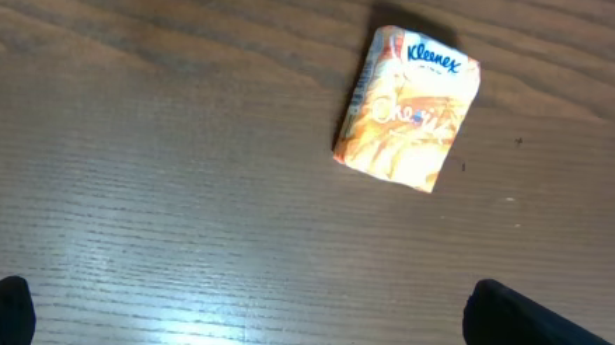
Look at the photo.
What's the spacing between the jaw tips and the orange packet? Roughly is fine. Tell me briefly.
The gap from the gripper tips to the orange packet is around 7 inches.

